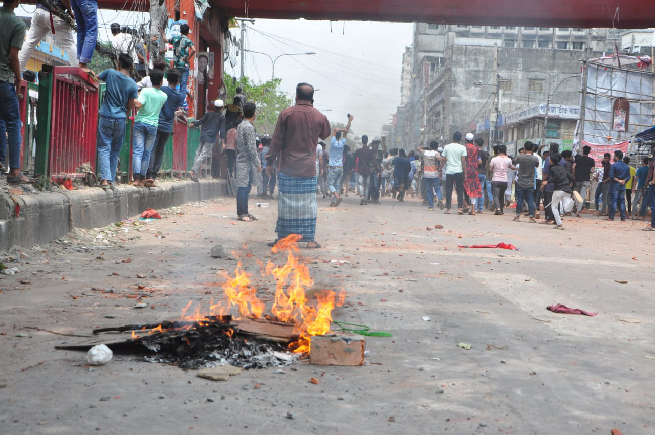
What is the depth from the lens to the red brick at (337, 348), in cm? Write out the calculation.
Edge pixels: (309, 349), (365, 350)
Real span across the view ≈ 28.2 cm
Span in pixels = sqrt((365 - 309)^2 + (350 - 349)^2) = 56 px
Focal length ≈ 640 px
Distance from the camera = focal length * real span / span in pixels = 640 * 28.2 / 56 = 322.3 cm
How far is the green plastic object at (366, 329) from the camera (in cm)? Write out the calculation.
Edge pixels: (333, 324), (392, 335)
Real span across the view ≈ 36.5 cm
Span in pixels = sqrt((392 - 333)^2 + (335 - 324)^2) = 60 px
Distance from the camera = focal length * real span / span in pixels = 640 * 36.5 / 60 = 389.3 cm
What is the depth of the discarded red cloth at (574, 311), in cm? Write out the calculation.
Edge pixels: (548, 305), (593, 316)
Real span across the view ≈ 33.8 cm
Span in pixels = sqrt((593 - 548)^2 + (316 - 305)^2) = 46 px
Distance from the camera = focal length * real span / span in pixels = 640 * 33.8 / 46 = 470.3 cm
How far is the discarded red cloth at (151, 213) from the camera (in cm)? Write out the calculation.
Edge pixels: (139, 216), (161, 216)
Real span across the view ≈ 34.4 cm
Span in pixels = 161 - 139 = 22 px
Distance from the camera = focal length * real span / span in pixels = 640 * 34.4 / 22 = 1000.7 cm
